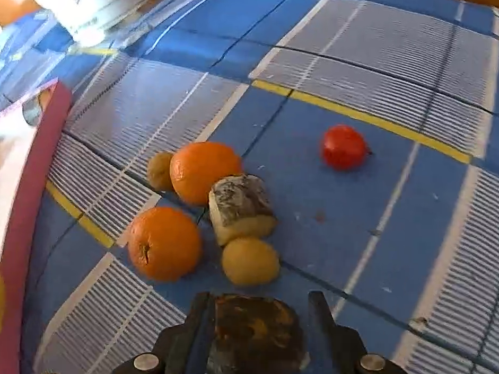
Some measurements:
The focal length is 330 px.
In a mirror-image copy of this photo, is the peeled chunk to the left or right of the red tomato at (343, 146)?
right
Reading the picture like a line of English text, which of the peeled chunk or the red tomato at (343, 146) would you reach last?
the red tomato
